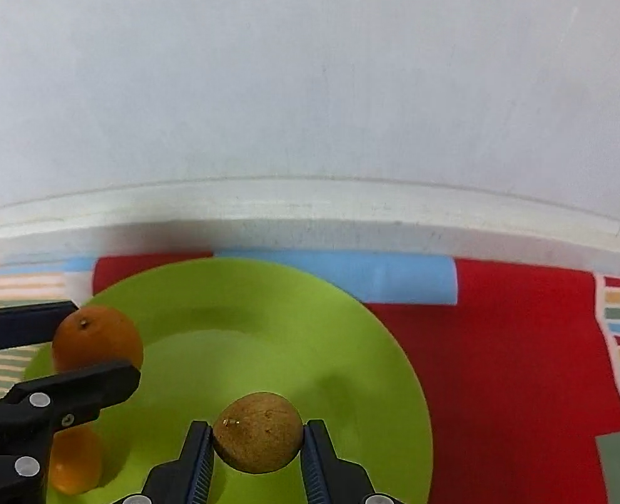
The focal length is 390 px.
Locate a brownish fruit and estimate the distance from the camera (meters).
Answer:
(258, 441), 0.095 meters

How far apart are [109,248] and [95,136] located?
8.0 centimetres

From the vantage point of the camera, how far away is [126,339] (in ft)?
0.46

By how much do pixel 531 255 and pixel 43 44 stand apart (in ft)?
1.08

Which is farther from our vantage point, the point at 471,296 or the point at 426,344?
the point at 471,296

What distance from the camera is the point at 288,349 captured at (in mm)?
198

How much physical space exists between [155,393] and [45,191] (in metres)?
0.17

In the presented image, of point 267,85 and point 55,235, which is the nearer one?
point 267,85

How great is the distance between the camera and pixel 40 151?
0.665 feet

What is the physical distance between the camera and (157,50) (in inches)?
6.74

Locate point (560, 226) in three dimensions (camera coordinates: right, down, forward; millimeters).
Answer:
(178, -27, 233)

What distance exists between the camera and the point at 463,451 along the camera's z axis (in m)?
0.16

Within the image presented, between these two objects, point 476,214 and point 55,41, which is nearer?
point 55,41

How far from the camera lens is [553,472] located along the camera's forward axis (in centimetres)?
15.2

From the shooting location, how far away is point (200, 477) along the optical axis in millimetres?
77

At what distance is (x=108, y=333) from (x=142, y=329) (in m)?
0.07

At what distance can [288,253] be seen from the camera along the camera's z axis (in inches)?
9.52

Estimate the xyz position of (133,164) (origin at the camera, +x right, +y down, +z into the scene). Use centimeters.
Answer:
(-10.6, -5.8, 21.8)
